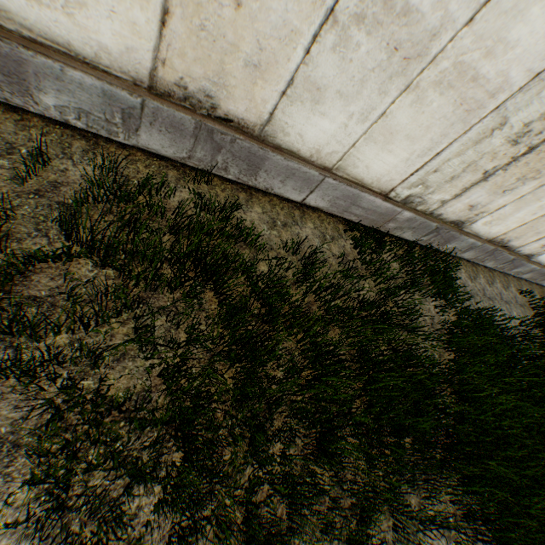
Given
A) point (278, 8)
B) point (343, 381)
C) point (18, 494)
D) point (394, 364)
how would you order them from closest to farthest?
point (18, 494), point (278, 8), point (343, 381), point (394, 364)

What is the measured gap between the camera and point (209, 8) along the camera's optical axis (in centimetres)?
223

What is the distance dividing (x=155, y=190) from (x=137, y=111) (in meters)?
0.83

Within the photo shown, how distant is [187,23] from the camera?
90.7 inches

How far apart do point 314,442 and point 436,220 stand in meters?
4.66

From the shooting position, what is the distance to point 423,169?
4.09m

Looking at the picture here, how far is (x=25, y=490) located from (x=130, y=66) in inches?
135

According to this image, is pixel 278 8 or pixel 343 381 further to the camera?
pixel 343 381

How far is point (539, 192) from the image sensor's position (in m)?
4.92

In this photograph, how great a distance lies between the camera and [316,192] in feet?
14.0

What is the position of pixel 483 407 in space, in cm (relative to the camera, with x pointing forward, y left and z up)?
(419, -324, -207)

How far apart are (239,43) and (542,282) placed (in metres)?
12.1

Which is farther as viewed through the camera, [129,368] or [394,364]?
[394,364]

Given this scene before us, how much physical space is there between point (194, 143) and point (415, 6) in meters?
2.47

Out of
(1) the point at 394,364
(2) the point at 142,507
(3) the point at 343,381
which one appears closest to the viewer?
(2) the point at 142,507

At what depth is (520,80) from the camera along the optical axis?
304cm

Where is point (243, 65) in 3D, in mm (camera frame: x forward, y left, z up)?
(2629, 275, 1992)

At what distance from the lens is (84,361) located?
223 cm

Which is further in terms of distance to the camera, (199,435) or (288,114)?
(288,114)

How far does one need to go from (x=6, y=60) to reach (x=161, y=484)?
3.80 m

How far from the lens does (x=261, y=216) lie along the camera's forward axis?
4.07 meters

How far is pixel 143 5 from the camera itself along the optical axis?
7.14 feet

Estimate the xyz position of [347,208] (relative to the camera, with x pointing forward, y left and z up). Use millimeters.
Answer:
(4676, -1279, 1103)
